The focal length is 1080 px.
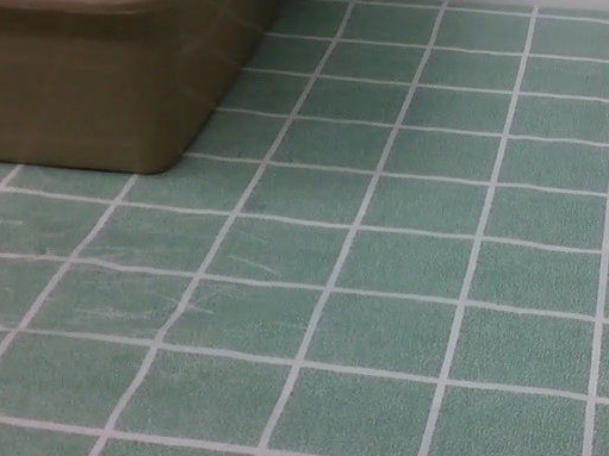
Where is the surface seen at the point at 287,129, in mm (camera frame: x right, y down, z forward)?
(-7, -43, 484)

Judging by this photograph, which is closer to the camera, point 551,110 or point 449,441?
point 449,441

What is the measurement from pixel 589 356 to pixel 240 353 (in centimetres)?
11.5

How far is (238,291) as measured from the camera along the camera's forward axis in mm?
390

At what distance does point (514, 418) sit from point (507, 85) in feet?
0.726

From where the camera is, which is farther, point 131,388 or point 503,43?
point 503,43

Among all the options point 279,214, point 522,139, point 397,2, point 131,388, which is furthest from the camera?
point 397,2

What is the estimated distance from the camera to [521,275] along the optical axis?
38.4 centimetres

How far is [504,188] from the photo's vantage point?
43.2cm

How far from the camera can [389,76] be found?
1.700ft

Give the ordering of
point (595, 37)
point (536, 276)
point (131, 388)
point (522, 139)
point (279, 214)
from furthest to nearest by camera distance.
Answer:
point (595, 37) → point (522, 139) → point (279, 214) → point (536, 276) → point (131, 388)

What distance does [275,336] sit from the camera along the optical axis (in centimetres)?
36.7

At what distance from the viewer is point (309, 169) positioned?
454 mm

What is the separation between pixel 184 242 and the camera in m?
0.416

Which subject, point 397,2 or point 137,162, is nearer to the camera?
point 137,162

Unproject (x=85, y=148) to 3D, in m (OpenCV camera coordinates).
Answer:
(-0.086, -0.031, 0.450)

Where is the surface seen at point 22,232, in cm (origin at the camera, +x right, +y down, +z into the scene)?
(-10.5, 0.2, 42.8)

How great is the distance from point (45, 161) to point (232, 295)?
120 mm

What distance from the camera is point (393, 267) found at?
15.51 inches

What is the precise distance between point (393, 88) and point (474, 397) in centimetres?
21.0

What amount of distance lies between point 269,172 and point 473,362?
14.3 cm

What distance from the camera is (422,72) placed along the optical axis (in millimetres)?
521
